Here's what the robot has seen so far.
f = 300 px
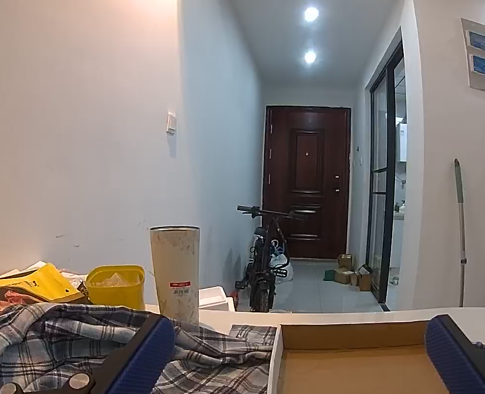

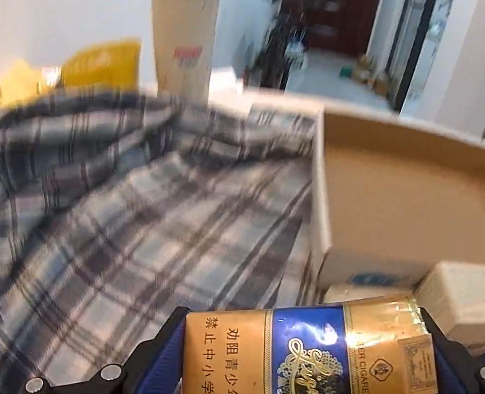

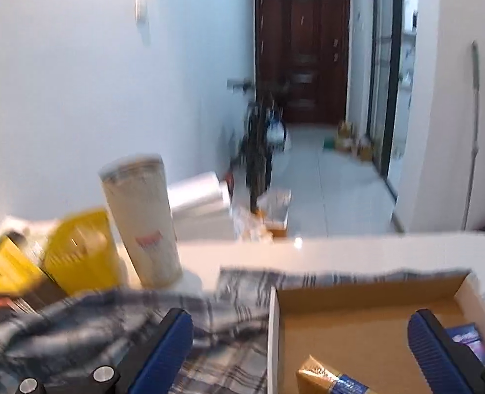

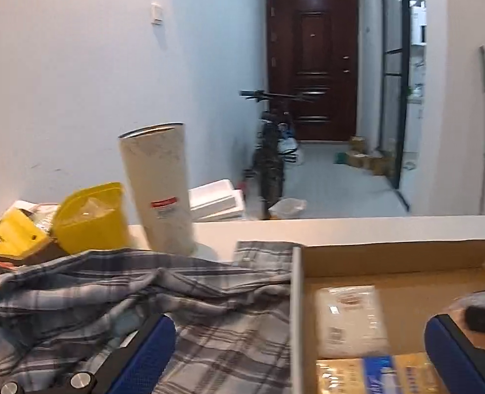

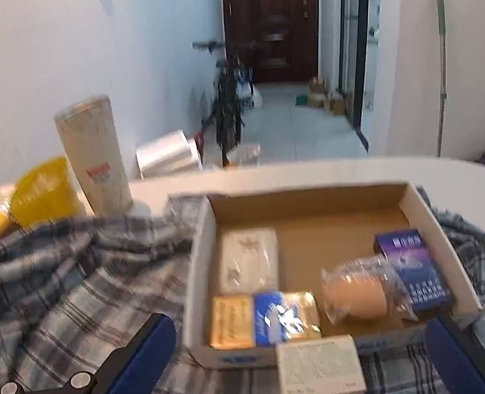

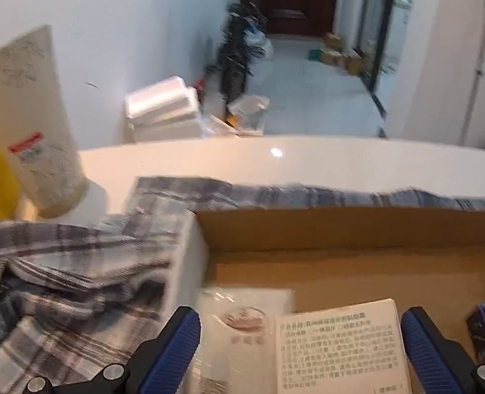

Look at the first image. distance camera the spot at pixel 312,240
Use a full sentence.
The camera sees the spot at pixel 312,240 at a depth of 13.6 ft.
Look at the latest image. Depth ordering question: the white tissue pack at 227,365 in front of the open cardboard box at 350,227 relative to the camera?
Yes.
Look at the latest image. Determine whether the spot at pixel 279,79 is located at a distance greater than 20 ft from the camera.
No.
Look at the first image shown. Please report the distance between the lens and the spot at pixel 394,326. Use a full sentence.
In camera coordinates, the spot at pixel 394,326 has a depth of 1.2 ft.
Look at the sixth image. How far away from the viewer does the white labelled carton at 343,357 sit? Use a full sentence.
The depth at the white labelled carton at 343,357 is 0.3 ft.
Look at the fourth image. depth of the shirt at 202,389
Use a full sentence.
The distance between the camera and the shirt at 202,389 comes out to 0.7 ft.
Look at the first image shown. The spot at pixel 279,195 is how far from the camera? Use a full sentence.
Looking through the camera, the spot at pixel 279,195 is about 13.9 ft away.
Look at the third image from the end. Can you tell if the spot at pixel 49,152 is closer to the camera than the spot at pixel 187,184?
No.
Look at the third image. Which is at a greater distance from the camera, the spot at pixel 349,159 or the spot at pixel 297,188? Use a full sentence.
Ranking the spot at pixel 349,159 and the spot at pixel 297,188 by depth, the farther comes out as the spot at pixel 349,159.
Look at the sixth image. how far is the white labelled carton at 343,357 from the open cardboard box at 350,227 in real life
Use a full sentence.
The actual distance between the open cardboard box at 350,227 and the white labelled carton at 343,357 is close to 0.3 ft.
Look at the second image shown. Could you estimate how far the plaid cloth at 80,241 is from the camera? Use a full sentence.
The plaid cloth at 80,241 is at a depth of 0.6 ft.
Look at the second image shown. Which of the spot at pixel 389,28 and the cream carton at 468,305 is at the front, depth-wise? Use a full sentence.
Looking at the spot at pixel 389,28 and the cream carton at 468,305, the camera sits closer to the cream carton at 468,305.
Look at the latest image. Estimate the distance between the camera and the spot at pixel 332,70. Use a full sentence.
The estimated depth of the spot at pixel 332,70 from the camera is 8.4 ft.
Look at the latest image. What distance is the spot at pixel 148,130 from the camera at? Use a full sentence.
The estimated depth of the spot at pixel 148,130 from the camera is 3.9 ft.
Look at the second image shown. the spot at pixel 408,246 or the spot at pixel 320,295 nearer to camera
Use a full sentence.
Between the spot at pixel 408,246 and the spot at pixel 320,295, the one more in the foreground is the spot at pixel 320,295.
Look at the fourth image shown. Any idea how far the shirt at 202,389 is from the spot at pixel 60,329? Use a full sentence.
The shirt at 202,389 and the spot at pixel 60,329 are 0.5 ft apart.
